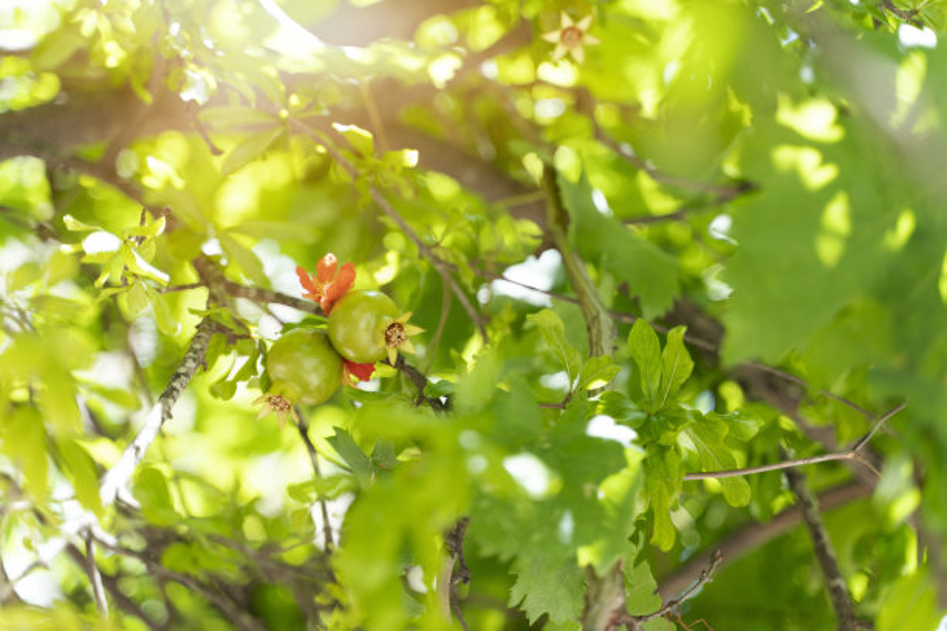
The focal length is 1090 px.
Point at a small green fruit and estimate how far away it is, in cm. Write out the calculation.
Position in the image: (304, 367)
Edge pixels: (288, 331), (321, 402)
Size in the image = √((321 - 288)² + (402 - 331)²) = 78 px
Physical size ≈ 4.2 cm
Distance = focal length × physical size / size in the image = 1090 × 4.2 / 78 = 58.7 cm
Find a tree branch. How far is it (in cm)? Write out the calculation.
Position in the image: (170, 388)
Edge pixels: (109, 503), (220, 274)
Size in the image = √((220 - 109)² + (503 - 274)²) = 254 px
Physical size ≈ 12.1 cm
Distance = focal length × physical size / size in the image = 1090 × 12.1 / 254 = 51.9 cm
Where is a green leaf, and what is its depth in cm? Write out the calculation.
Position in the image: (619, 249)
Edge pixels: (559, 177), (672, 302)
Size in the image = √((672 - 559)² + (302 - 177)²) = 169 px
Physical size ≈ 11.8 cm
Distance = focal length × physical size / size in the image = 1090 × 11.8 / 169 = 76.1 cm
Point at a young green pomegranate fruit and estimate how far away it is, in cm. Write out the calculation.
Position in the image: (369, 328)
Edge pixels: (330, 317), (420, 331)
Size in the image = √((420 - 330)² + (331 - 317)²) = 91 px
Physical size ≈ 4.9 cm
Distance = focal length × physical size / size in the image = 1090 × 4.9 / 91 = 58.7 cm
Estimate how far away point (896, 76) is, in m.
0.445
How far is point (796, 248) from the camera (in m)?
0.412
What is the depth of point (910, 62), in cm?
44.5
